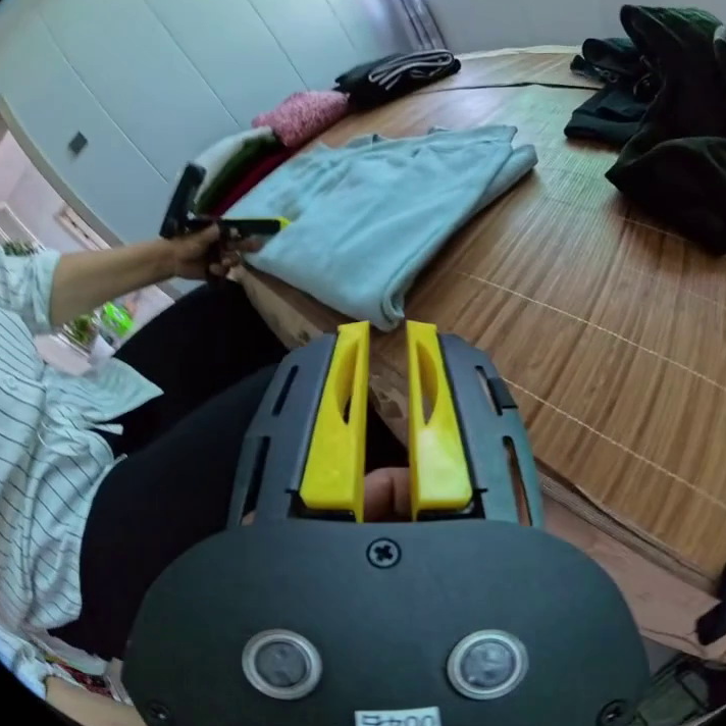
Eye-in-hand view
Operator: I'm trying to tell which is farther from the camera, the surface at column 385, row 262 or the surface at column 394, row 110. Reply in plain English.
Robot: The surface at column 394, row 110, by depth.
Operator: Any idea how far the surface at column 394, row 110 is from the surface at column 553, row 242? Roughly is fine. Reply in plain English.
Robot: roughly 708 mm
Operator: Estimate how far from the lens the surface at column 457, row 210 is. Roughly is fine. Reply in plain English.
Robot: It's 215 mm away.
